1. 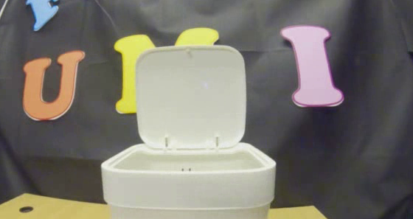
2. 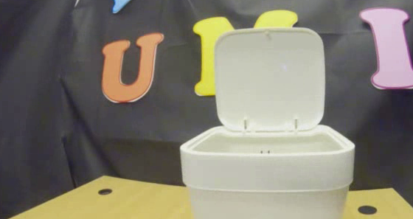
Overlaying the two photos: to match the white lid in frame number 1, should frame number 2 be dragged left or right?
left
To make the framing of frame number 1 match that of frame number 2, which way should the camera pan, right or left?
left
